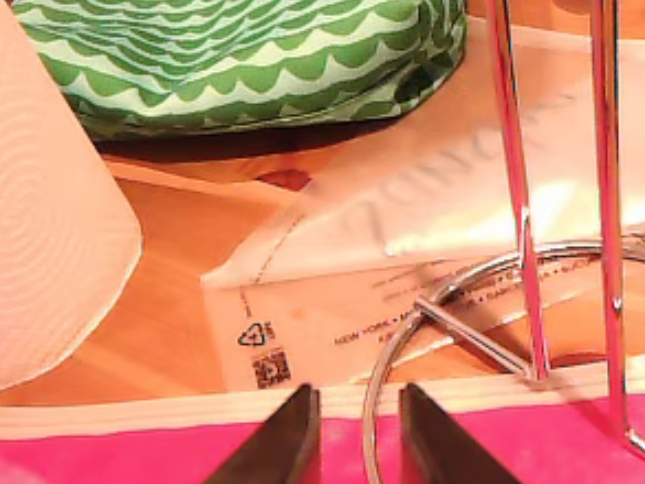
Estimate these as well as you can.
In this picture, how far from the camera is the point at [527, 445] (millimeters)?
Roughly 303 millimeters.
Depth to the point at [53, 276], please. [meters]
Roughly 0.353 meters.
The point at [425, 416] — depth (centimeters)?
Roughly 12.0 centimeters.
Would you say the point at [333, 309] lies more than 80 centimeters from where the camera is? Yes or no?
No.
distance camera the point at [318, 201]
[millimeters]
Roughly 387 millimeters.
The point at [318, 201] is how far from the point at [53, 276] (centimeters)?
Roughly 10.3 centimeters.
